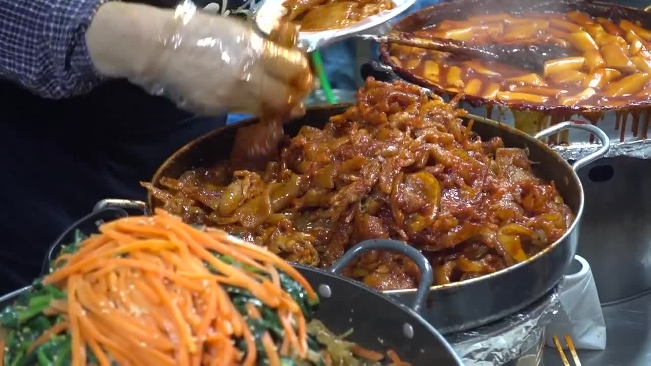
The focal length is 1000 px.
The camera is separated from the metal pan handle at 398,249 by 811 mm.
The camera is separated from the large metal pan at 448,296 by 865 mm.
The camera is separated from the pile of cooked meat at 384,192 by 964 mm.
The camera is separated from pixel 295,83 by 950 mm.
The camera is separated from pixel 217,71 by 923 mm.
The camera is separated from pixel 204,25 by 926 mm.
